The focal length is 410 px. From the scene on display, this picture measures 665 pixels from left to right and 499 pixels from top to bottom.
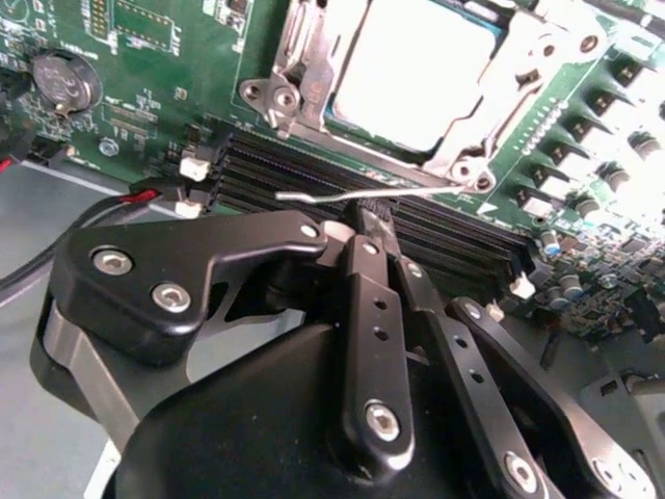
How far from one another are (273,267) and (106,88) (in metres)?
0.105

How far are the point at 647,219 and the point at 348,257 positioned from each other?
135mm

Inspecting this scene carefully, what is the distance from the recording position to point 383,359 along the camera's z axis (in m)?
0.077

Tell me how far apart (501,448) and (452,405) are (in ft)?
0.041

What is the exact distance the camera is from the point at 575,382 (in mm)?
197

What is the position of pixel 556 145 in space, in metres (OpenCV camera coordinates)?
(0.081, -0.037, 0.147)

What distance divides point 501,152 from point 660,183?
2.44 inches

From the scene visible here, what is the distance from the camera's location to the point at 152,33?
13.7cm

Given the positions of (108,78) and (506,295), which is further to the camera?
(506,295)

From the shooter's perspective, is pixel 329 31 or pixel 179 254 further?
pixel 329 31

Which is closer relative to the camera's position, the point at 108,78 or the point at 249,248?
the point at 249,248

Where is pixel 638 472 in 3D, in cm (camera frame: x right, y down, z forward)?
(6.2, 4.5, 8.2)

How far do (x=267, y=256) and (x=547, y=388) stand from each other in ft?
0.237

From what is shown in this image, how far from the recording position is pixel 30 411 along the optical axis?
0.115m

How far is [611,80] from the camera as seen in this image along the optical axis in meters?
0.130

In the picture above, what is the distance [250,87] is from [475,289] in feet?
0.441

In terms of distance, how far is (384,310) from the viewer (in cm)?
9.3

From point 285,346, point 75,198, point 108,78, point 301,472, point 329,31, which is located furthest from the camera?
point 75,198

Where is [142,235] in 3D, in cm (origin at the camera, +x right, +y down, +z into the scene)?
(-3.8, -0.2, 8.3)

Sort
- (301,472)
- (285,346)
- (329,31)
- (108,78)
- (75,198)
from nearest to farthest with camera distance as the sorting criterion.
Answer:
(301,472)
(285,346)
(329,31)
(108,78)
(75,198)

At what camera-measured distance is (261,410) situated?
0.065m

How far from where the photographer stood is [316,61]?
0.428 feet

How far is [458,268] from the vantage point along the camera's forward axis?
189 millimetres
